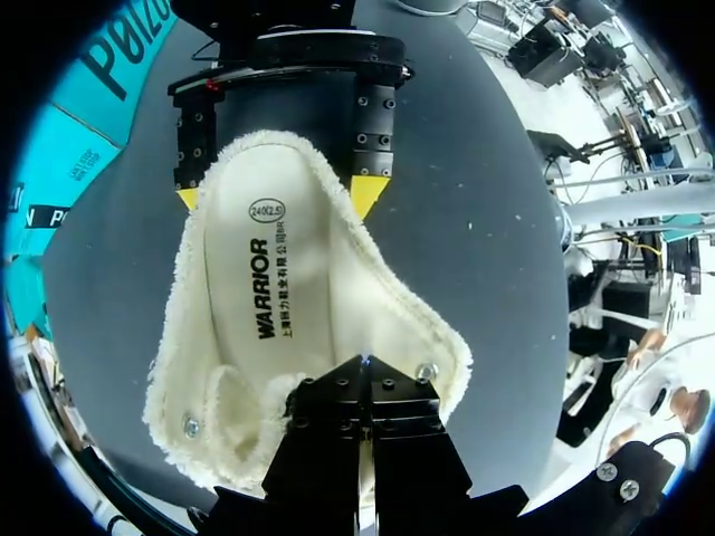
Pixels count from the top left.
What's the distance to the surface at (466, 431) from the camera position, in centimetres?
15.8 cm
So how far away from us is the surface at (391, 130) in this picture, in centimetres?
10.1 cm
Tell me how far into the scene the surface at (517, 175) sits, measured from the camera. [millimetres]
157 mm
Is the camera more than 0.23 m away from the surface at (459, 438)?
no
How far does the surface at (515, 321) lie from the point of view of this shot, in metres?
0.159 m
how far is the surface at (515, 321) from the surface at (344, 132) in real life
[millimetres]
190 mm
